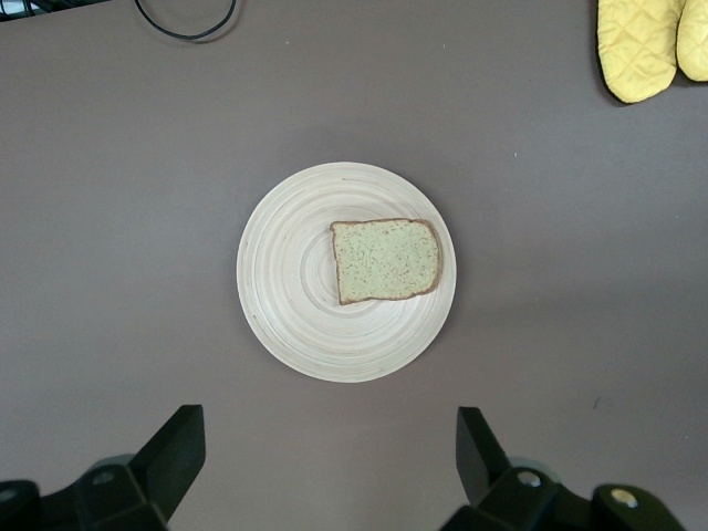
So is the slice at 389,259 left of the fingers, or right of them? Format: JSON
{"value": "right"}
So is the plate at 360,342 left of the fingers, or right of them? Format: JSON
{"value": "right"}
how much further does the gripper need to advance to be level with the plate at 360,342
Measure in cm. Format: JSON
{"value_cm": 44.0}
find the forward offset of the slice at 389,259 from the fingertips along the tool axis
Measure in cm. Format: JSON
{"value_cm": 41.7}
